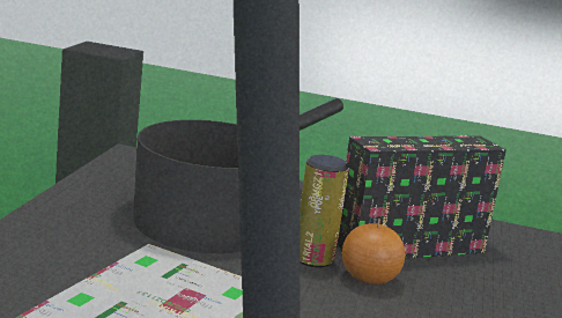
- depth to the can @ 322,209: 1037 millimetres
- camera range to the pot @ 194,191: 1037 millimetres
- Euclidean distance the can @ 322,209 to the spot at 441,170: 175 millimetres
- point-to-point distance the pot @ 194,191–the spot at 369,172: 217 millimetres
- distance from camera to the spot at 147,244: 1066 millimetres
